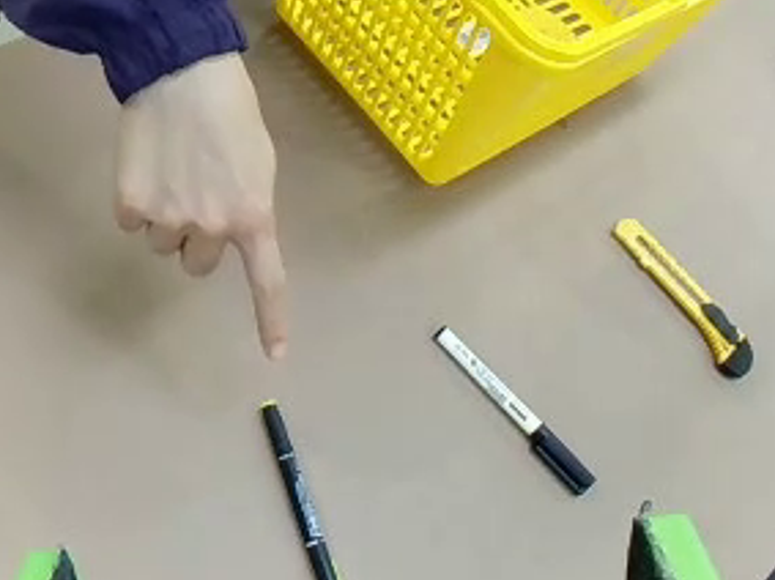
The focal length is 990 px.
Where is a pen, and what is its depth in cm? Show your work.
Location: (546, 444)
Edge pixels: (441, 328), (585, 488)
Span in the image = sqrt((585 - 441)**2 + (488 - 328)**2) = 215 px
Physical span ~ 13.7 cm
Depth = focal length * physical span / span in the image = 990 * 13.7 / 215 = 63.1 cm
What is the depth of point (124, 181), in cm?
49.1
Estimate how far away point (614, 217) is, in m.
0.719
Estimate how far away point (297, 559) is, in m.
0.527
